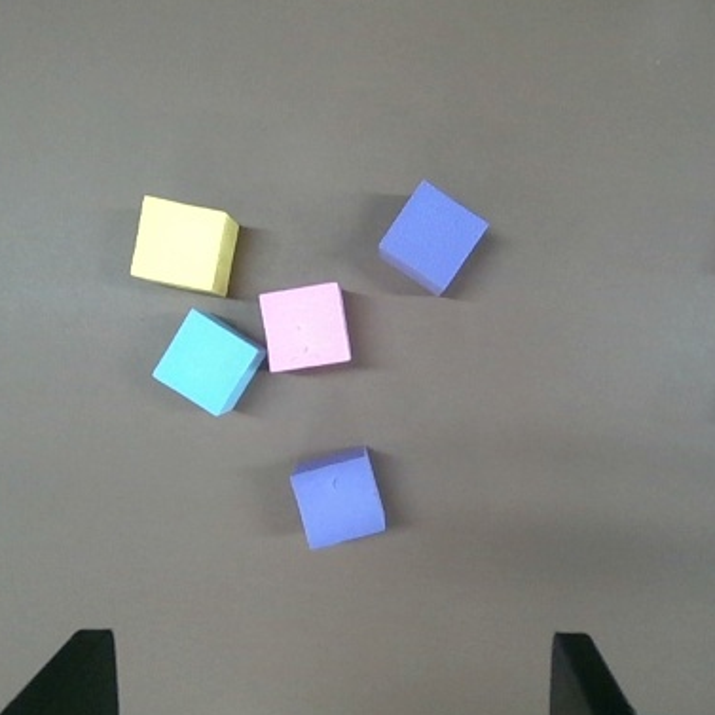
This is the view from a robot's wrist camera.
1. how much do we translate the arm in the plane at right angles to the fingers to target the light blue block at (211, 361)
To line the gripper up with the light blue block at (211, 361), it should move 0.117 meters left and 0.055 meters up.
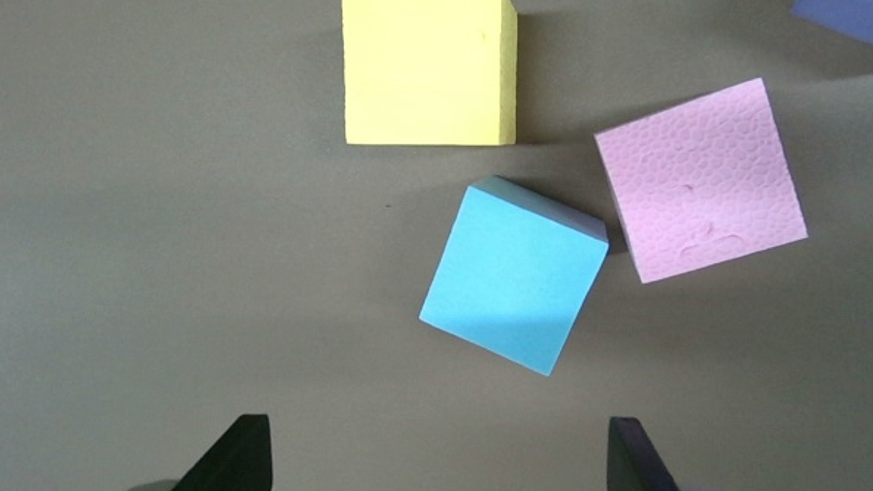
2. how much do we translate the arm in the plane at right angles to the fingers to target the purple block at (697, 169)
To line the gripper up with the purple block at (697, 169), it should move 0.089 meters right and 0.081 meters up.
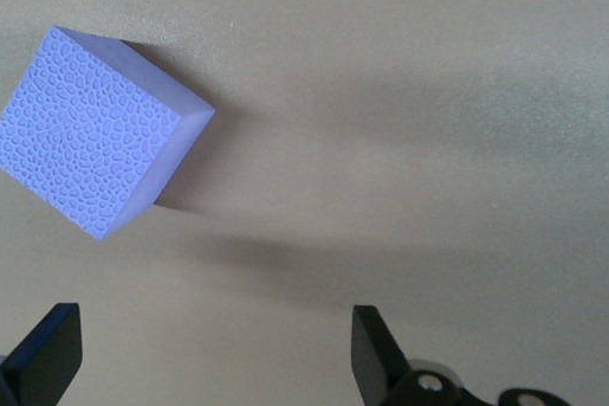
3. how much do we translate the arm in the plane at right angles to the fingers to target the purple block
To line the gripper up with the purple block, it should move 0.045 meters left and 0.072 meters up.
